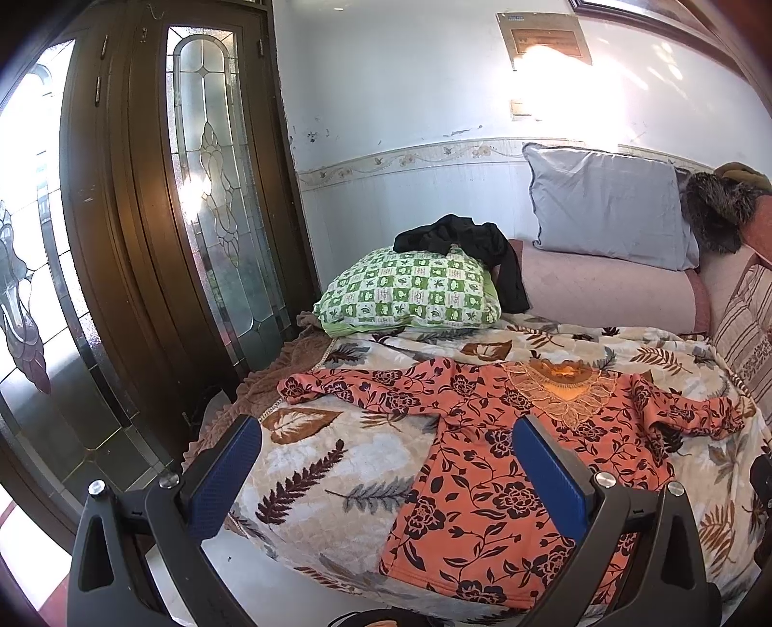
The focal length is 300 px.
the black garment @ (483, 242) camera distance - 84 cm
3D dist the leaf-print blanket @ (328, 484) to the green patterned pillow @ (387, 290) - 52 cm
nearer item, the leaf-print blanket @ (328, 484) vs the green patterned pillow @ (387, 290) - The leaf-print blanket
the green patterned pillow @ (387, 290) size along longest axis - 51 cm
